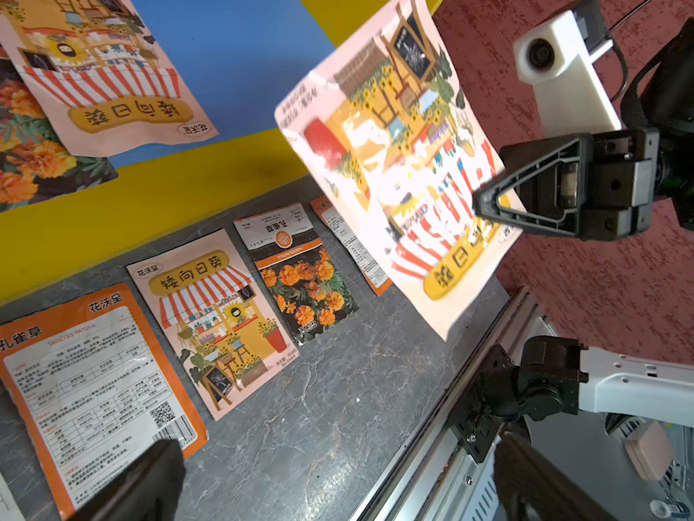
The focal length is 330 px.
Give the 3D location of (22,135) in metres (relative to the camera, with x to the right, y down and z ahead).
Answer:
(-0.201, -0.072, 0.197)

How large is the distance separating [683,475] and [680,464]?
0.034 m

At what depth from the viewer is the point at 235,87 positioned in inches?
12.59

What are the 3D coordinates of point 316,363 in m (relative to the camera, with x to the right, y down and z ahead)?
(-0.038, 0.119, 0.399)

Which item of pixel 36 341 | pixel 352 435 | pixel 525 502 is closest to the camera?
pixel 525 502

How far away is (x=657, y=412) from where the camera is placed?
36.2 centimetres

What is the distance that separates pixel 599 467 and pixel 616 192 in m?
0.616

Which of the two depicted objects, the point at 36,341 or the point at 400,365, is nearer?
the point at 36,341

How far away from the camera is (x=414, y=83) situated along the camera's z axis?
0.189 m

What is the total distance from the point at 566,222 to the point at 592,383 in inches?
9.99

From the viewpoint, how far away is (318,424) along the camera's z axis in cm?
36.7

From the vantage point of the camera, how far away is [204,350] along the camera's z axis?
13.10 inches

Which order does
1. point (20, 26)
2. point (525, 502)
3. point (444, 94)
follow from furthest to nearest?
point (20, 26), point (444, 94), point (525, 502)

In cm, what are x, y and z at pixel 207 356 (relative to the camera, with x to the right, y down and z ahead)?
(-14.5, 9.3, 33.2)

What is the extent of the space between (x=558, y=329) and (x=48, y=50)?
895 mm

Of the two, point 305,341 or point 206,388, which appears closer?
point 206,388

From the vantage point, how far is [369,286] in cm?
50.1

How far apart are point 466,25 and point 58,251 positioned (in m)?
0.743

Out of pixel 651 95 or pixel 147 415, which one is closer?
pixel 651 95

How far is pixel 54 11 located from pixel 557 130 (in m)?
0.391

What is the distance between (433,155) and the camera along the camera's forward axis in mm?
203

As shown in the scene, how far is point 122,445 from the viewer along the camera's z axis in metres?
0.266

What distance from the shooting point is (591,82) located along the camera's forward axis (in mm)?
222
